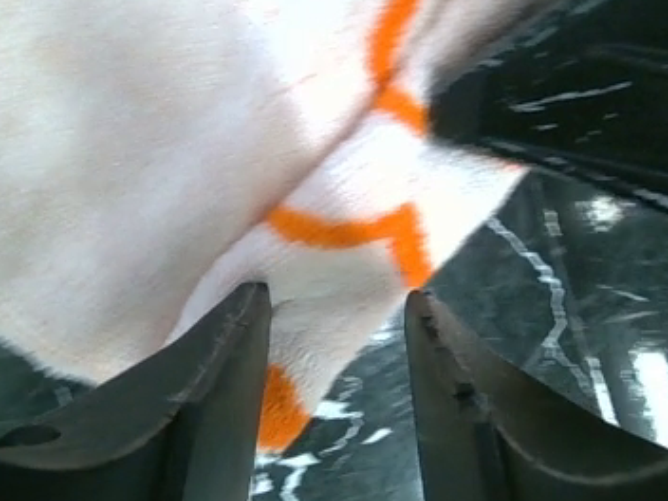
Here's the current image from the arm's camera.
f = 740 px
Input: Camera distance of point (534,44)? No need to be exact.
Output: About 127 millimeters from the camera.
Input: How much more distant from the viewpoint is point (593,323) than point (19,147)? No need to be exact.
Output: Around 64 millimeters deeper.
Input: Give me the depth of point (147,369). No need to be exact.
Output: Estimated at 101 millimeters.
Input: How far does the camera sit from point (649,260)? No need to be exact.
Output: It's 192 millimeters away.
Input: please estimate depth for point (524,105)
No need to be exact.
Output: Close to 133 millimeters.
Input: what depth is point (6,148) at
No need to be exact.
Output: Somewhere near 129 millimeters.
